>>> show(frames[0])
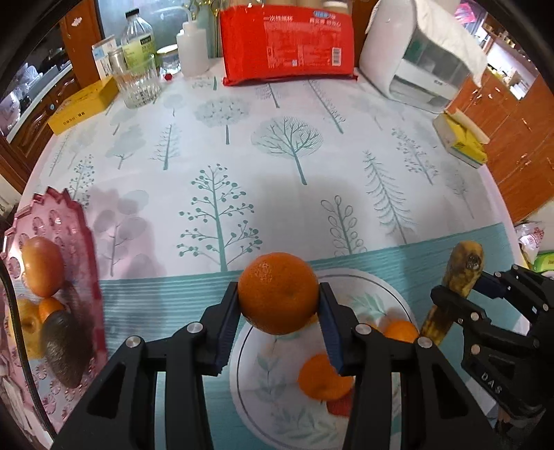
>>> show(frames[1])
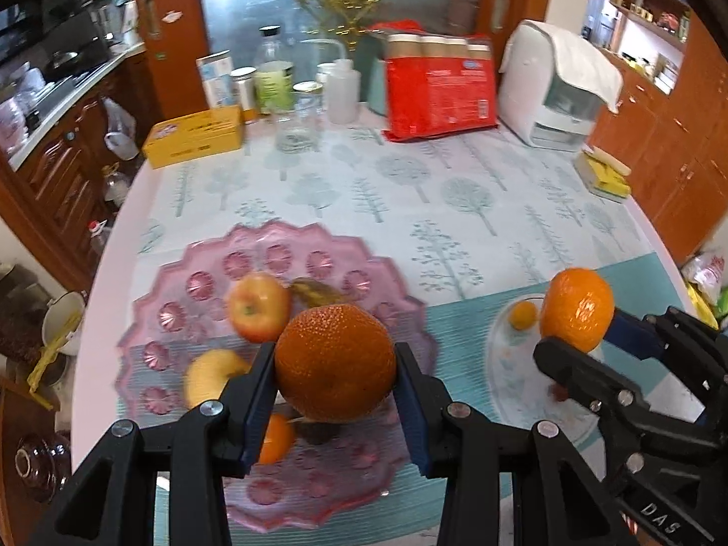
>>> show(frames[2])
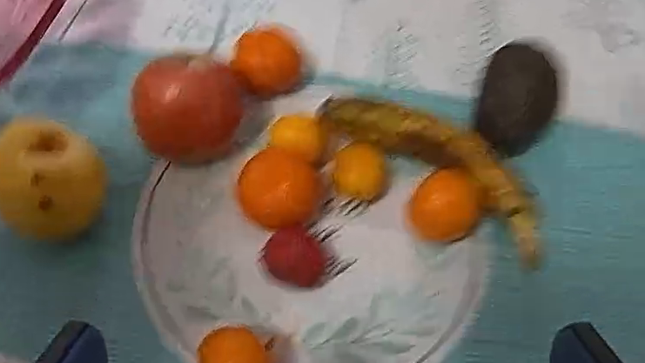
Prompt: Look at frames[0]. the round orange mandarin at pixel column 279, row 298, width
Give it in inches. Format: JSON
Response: {"value_in": 1.6}

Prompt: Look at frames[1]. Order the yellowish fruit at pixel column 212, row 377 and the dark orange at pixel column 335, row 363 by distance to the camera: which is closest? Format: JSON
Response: {"value": "dark orange"}

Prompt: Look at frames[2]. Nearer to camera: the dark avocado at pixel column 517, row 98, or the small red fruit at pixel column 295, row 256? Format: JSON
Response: {"value": "small red fruit"}

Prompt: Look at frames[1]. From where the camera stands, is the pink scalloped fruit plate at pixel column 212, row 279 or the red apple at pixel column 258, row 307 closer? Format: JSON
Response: {"value": "red apple"}

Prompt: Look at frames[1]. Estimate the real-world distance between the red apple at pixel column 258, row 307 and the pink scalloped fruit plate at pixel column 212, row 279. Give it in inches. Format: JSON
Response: {"value_in": 3.0}

